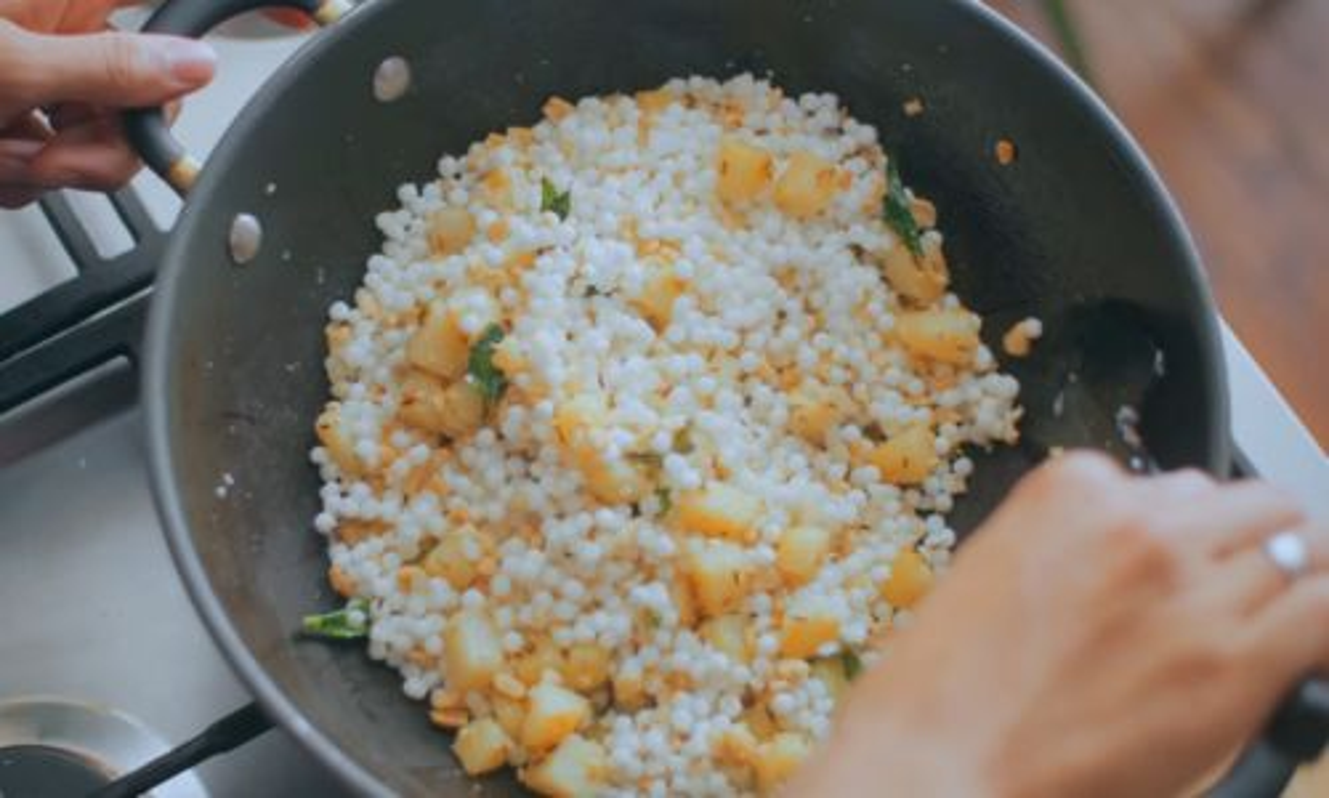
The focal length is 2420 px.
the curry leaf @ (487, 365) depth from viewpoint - 58 centimetres
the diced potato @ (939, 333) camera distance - 61 centimetres
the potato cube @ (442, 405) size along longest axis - 2 centimetres
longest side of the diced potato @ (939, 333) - 2 centimetres
